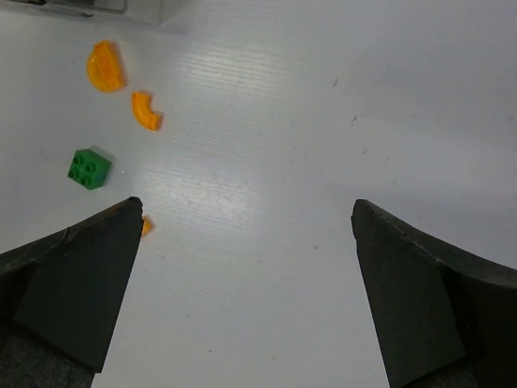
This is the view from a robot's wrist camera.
the green lego width: 0.039 metres
depth reading for the green lego: 0.378 metres
